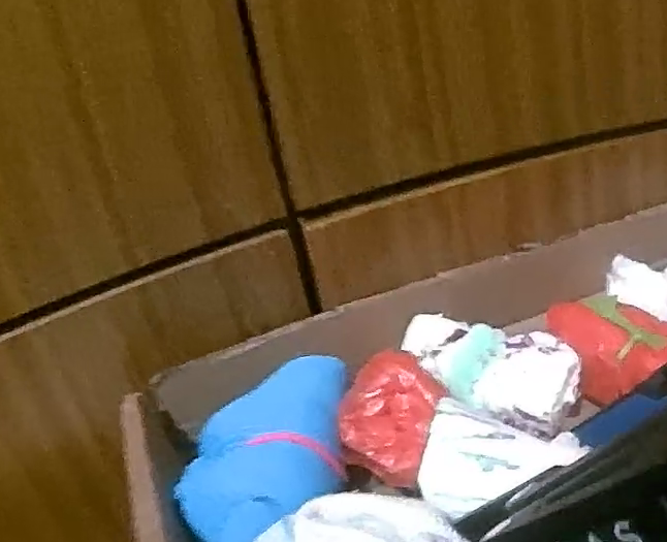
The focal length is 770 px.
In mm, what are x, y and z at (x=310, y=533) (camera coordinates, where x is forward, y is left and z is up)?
(205, 7, -72)

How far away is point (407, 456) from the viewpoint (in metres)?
0.241

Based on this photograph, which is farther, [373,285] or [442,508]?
[373,285]

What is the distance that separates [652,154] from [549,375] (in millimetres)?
110

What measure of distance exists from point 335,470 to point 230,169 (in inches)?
4.19

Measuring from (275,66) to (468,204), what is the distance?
0.303ft

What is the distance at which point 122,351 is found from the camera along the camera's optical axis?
27.4cm

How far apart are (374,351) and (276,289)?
46mm

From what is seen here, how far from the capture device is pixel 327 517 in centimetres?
21.0

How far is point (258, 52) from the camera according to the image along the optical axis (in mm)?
246

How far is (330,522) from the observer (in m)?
0.206

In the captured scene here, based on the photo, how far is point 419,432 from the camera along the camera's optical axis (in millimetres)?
242

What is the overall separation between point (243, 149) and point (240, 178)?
11 millimetres

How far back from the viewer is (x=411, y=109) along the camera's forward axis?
0.267 metres

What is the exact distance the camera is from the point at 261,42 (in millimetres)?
245

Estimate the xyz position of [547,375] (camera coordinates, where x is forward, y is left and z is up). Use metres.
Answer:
(0.267, -0.077, -0.036)

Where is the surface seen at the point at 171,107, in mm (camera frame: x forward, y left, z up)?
(242, 52, 54)

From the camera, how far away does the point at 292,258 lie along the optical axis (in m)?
0.281

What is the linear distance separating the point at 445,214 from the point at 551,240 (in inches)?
1.97
